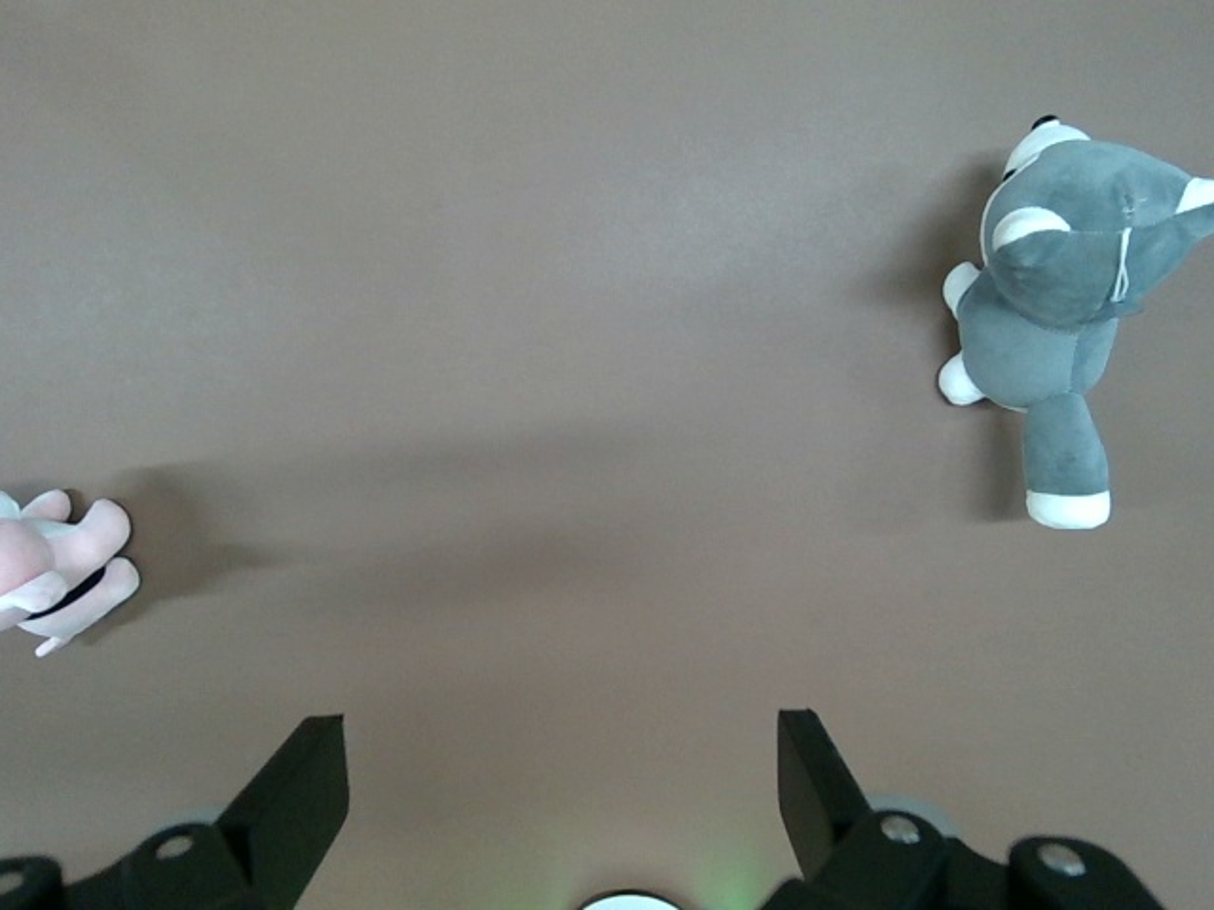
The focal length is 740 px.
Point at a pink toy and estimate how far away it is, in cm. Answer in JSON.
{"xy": [52, 558], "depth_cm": 55.5}
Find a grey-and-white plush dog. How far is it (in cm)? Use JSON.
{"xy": [1089, 222], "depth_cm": 43.1}
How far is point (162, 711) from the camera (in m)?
0.68
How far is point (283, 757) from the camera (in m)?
0.13
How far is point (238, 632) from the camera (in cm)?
66.2
